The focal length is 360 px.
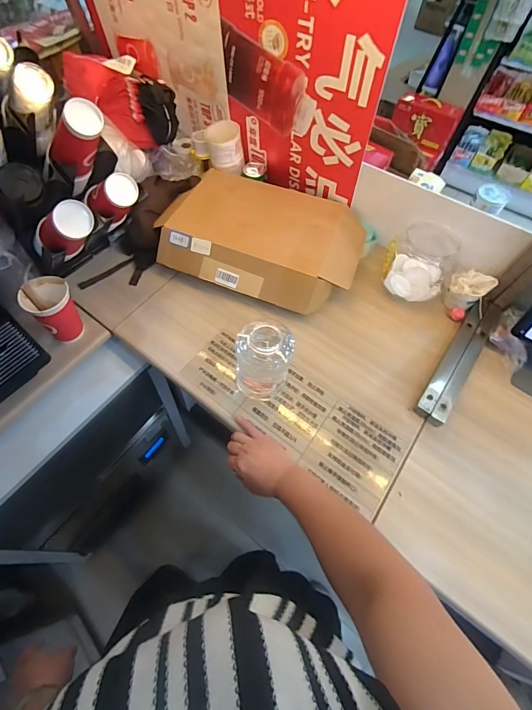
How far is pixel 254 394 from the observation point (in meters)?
0.702

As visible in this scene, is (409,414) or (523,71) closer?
(409,414)

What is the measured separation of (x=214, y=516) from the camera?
137.8cm

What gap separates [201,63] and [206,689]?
101.9 centimetres

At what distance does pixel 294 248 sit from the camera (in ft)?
2.468

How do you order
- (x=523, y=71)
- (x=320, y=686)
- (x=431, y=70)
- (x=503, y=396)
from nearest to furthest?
(x=320, y=686) → (x=503, y=396) → (x=523, y=71) → (x=431, y=70)

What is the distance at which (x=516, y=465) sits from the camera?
2.239 feet

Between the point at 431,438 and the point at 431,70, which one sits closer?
the point at 431,438

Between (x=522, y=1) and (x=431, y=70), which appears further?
(x=431, y=70)

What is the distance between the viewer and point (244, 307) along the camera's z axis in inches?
30.84

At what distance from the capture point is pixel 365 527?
1.463 ft

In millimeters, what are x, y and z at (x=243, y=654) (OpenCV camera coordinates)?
(-18, 210, 275)

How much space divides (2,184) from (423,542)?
3.112 ft

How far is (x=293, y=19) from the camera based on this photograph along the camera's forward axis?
1.883ft

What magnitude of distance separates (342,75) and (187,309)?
52.9 cm

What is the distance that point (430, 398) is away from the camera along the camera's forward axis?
0.698m

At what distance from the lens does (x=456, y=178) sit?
89.96 inches

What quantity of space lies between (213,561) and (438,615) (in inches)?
42.04

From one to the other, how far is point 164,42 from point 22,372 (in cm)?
80.4

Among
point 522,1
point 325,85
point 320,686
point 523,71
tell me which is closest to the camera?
point 320,686

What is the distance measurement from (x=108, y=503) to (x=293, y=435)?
76.8cm

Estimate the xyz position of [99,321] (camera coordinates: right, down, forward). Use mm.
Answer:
(-366, -74, 756)

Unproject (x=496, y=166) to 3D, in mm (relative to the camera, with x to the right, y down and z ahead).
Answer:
(1350, -1118, 2157)
